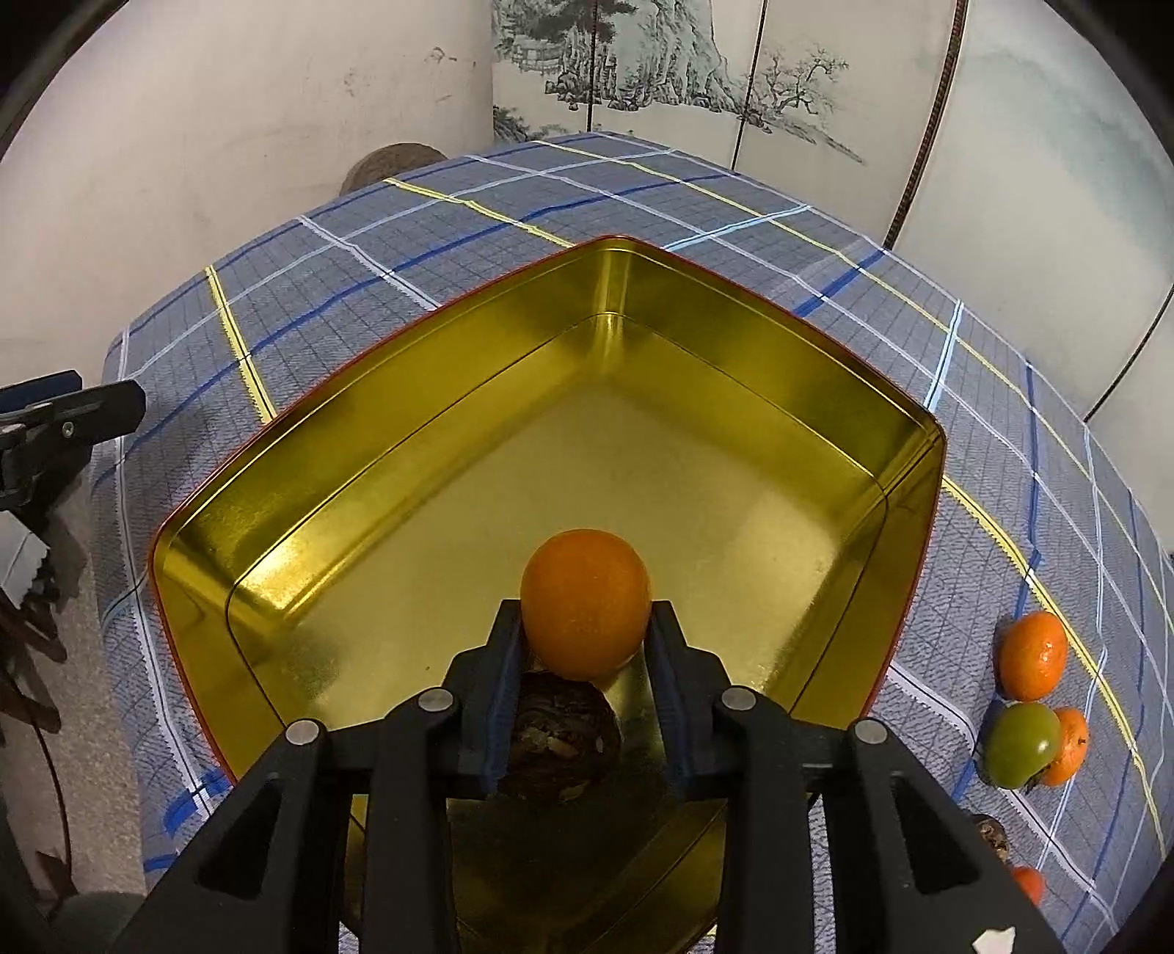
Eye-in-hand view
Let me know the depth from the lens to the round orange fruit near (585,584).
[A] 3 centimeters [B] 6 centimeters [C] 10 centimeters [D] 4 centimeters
C

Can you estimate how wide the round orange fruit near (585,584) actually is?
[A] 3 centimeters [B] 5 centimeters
A

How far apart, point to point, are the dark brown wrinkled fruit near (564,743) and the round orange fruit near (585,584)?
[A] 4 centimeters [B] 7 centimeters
A

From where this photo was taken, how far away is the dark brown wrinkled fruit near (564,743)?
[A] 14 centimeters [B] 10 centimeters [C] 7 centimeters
B

